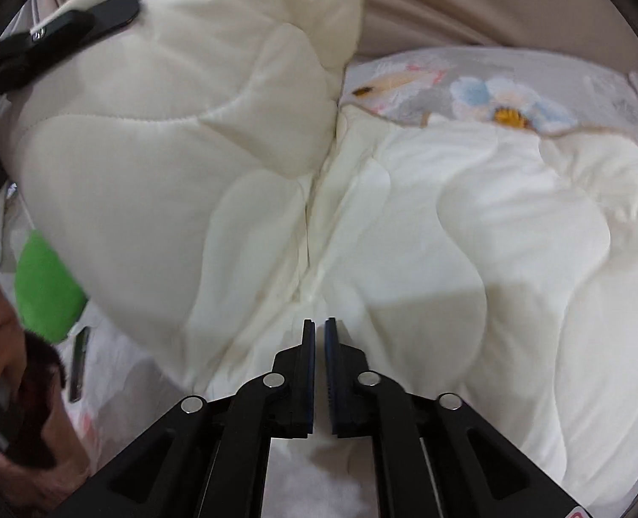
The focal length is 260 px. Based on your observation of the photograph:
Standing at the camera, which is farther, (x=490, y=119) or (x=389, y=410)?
(x=490, y=119)

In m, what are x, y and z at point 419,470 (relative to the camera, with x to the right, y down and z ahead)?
(0.023, 0.047, 0.042)

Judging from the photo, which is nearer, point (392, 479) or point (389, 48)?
point (392, 479)

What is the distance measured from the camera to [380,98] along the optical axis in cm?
30.1

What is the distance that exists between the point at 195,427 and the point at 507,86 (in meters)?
0.416

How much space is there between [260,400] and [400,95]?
1.173 ft

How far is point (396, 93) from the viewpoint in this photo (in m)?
0.290

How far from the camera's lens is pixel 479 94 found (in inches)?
9.03

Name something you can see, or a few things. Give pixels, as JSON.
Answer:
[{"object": "garment", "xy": [444, 232]}]

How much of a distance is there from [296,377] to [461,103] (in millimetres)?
324

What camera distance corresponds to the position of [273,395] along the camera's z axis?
0.072 m

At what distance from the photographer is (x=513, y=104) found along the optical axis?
0.206 m

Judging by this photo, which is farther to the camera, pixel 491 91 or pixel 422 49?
pixel 422 49

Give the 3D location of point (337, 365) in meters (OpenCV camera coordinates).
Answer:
(0.007, 0.038, 0.090)

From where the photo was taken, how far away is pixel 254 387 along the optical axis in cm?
7.4

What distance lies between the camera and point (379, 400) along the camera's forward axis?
0.223 ft

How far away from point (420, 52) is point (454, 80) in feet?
0.478

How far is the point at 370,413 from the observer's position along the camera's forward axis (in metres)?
0.068
